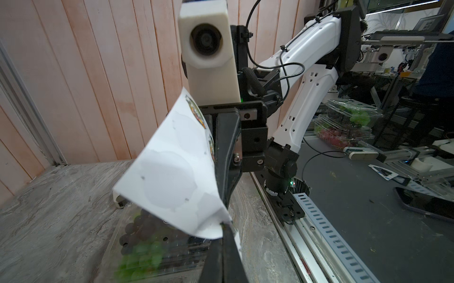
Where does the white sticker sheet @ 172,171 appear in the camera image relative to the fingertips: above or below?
above
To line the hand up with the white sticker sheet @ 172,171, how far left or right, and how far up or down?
19 millimetres left / 52 millimetres up
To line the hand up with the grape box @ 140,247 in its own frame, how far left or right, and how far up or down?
142 millimetres left / 184 millimetres down
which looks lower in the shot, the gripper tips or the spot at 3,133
the gripper tips
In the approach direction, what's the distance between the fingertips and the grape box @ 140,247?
107 millimetres
